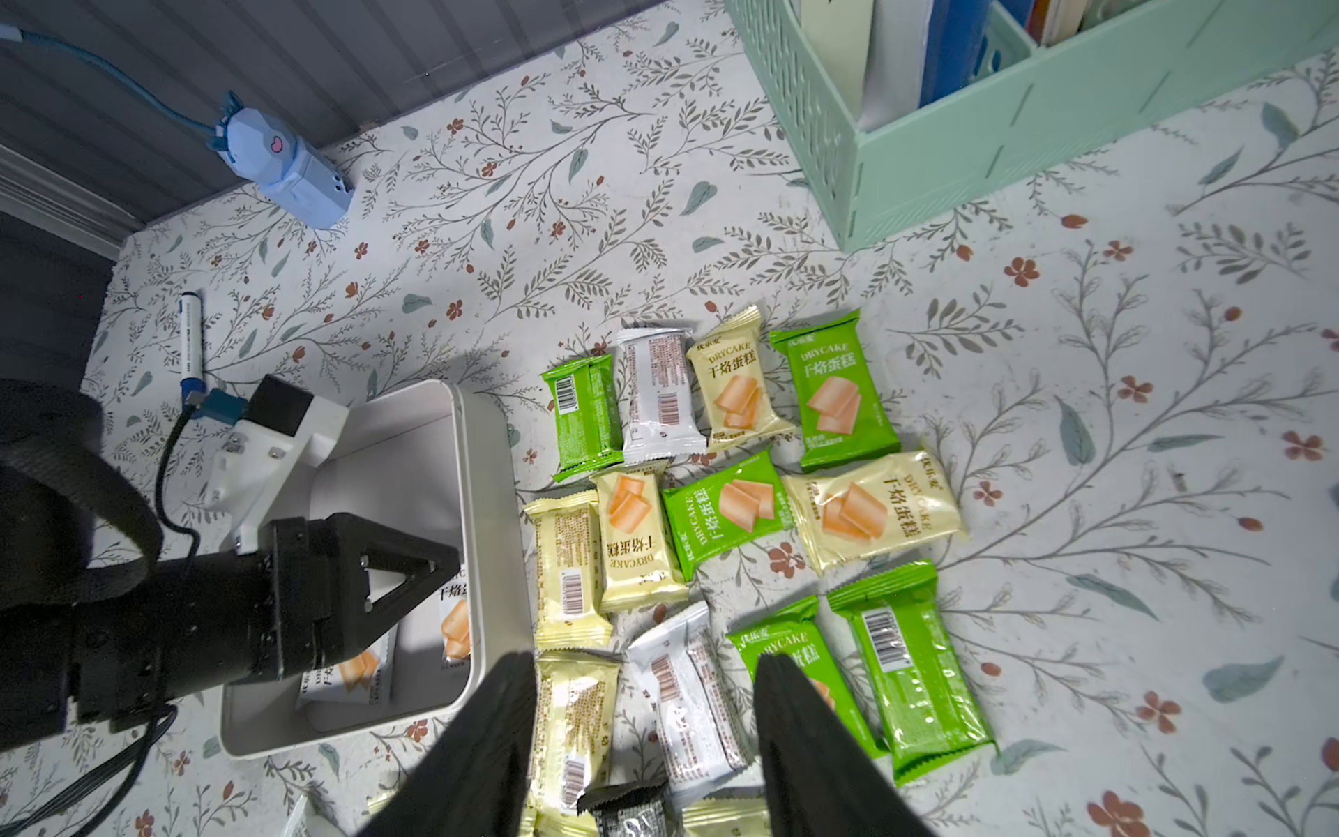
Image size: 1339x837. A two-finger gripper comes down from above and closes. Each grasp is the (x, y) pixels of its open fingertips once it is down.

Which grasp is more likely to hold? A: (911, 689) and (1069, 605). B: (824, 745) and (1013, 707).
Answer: B

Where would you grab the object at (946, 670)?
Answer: [[784, 670], [960, 633]]

